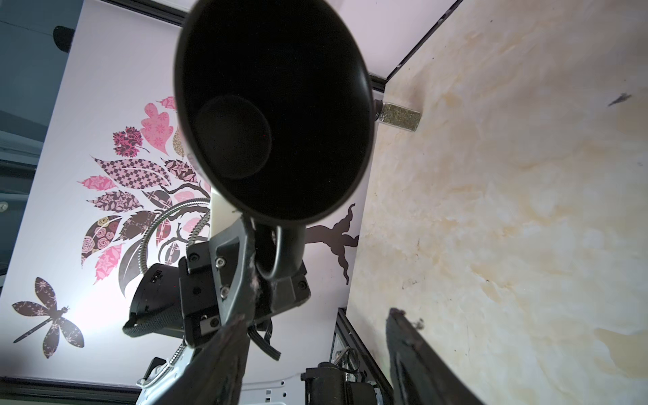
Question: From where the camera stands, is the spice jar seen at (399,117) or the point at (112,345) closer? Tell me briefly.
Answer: It's the spice jar seen at (399,117).

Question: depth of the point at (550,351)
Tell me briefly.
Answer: About 21.2 centimeters from the camera.

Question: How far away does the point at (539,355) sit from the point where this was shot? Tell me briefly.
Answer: It's roughly 21.8 centimeters from the lens.

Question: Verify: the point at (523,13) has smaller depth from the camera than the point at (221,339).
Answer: no

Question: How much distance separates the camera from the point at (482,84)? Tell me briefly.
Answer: 35.4 centimeters, roughly.

